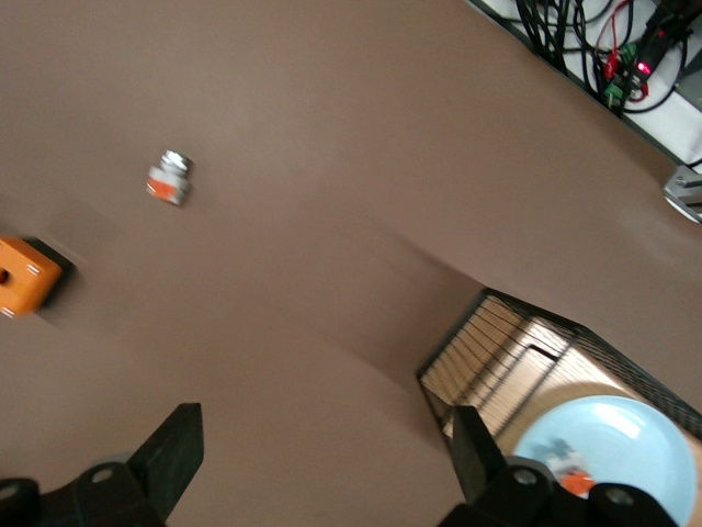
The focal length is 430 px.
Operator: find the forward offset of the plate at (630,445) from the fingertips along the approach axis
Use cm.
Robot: The plate at (630,445): 24.3 centimetres.
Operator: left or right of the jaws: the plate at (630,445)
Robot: Right!
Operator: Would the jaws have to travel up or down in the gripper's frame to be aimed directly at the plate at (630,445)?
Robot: Go down.
